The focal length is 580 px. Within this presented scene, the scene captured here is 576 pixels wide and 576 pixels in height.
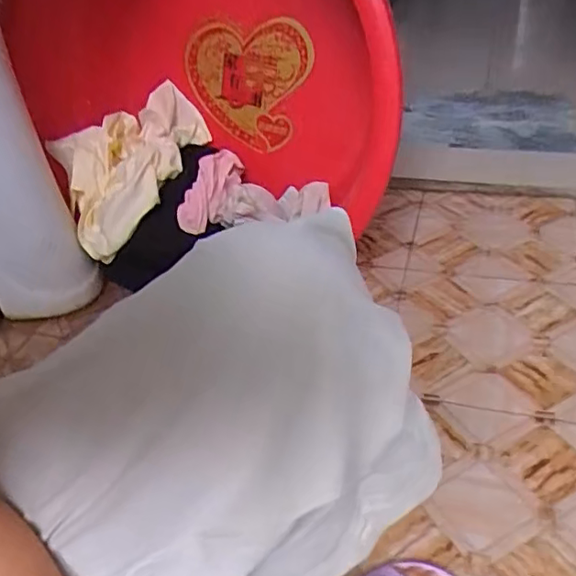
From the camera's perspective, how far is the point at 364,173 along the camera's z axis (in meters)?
1.071

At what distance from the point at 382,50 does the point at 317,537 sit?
0.630 metres

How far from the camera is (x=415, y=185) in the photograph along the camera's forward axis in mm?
1205

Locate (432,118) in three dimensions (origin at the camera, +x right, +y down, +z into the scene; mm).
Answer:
(368, -431, 1486)

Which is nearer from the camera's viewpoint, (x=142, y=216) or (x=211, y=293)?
(x=211, y=293)

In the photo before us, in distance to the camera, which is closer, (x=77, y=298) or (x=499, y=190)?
(x=77, y=298)

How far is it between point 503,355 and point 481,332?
5.7 cm

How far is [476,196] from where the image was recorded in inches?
47.14

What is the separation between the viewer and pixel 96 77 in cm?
115.8

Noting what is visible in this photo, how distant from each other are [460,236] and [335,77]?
1.293 feet

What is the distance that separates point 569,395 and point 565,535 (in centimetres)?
21.2

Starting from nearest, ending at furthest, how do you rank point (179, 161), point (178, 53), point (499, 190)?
point (179, 161) → point (178, 53) → point (499, 190)

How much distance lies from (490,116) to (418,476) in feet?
4.063

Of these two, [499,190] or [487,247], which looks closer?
[487,247]

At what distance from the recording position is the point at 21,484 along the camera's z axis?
1.098ft

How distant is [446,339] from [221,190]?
432mm

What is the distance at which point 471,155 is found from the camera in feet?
4.142

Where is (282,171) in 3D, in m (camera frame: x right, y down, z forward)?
(-0.009, -0.214, 1.067)

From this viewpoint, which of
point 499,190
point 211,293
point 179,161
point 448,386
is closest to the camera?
point 211,293

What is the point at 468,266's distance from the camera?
3.350 feet

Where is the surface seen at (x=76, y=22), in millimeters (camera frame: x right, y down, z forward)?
(-407, -511, 1121)

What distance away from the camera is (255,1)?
91.2cm

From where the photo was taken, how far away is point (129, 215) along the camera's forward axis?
0.983m
